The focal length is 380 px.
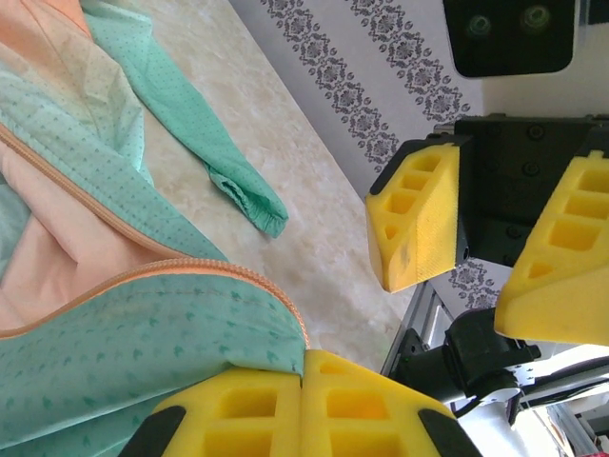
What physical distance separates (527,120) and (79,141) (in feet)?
0.83

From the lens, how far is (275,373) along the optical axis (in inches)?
3.01

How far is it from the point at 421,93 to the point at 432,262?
1.999 feet

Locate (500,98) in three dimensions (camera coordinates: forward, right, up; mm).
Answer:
(156, 85, 56)

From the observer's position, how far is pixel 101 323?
3.56 inches

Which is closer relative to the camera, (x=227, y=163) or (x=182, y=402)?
(x=182, y=402)

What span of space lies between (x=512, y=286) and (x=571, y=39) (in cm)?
8.8

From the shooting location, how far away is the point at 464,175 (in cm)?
16.1

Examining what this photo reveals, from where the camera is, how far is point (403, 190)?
0.481 ft

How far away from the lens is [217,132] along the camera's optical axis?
413mm

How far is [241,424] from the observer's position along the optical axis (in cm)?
6.0

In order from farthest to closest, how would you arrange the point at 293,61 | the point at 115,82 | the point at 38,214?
the point at 293,61, the point at 115,82, the point at 38,214

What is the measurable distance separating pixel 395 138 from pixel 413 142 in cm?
57.9

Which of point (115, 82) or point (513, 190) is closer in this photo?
point (513, 190)

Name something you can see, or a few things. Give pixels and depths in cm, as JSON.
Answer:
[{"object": "mint hem", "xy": [143, 334], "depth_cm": 8.2}, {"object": "orange zipper tape", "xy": [190, 269], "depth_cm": 9.4}]

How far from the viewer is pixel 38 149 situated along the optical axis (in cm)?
22.9

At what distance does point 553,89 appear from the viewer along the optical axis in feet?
0.46

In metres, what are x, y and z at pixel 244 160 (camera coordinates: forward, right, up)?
(0.404, -0.058, 0.077)
